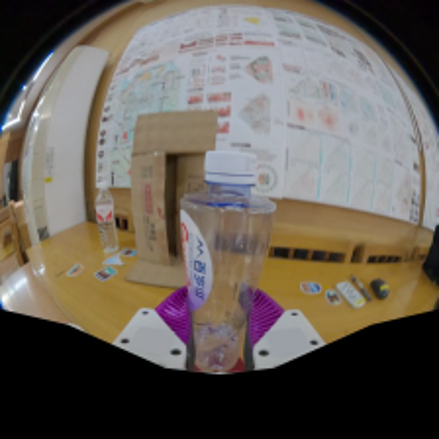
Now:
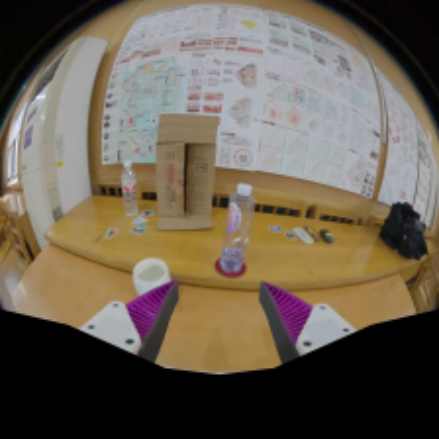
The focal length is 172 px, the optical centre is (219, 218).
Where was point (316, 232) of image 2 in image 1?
[366, 285]
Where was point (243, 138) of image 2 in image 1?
[263, 149]
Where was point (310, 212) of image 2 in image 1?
[356, 254]
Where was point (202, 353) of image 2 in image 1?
out of view
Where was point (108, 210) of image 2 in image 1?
[89, 241]
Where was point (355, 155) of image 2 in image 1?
[402, 169]
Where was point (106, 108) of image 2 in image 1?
[103, 123]
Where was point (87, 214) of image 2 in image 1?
[68, 241]
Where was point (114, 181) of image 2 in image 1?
hidden
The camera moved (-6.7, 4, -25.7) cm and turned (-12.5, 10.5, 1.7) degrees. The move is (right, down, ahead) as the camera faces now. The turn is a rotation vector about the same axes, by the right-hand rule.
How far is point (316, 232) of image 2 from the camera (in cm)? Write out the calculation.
Same point in image 1: (366, 285)
Lens distortion: too large to triangulate
Estimated depth ≈ 70.4 cm
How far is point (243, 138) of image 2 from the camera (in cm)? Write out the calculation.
Same point in image 1: (263, 149)
Lens distortion: too large to triangulate
Estimated depth ≈ 70.5 cm
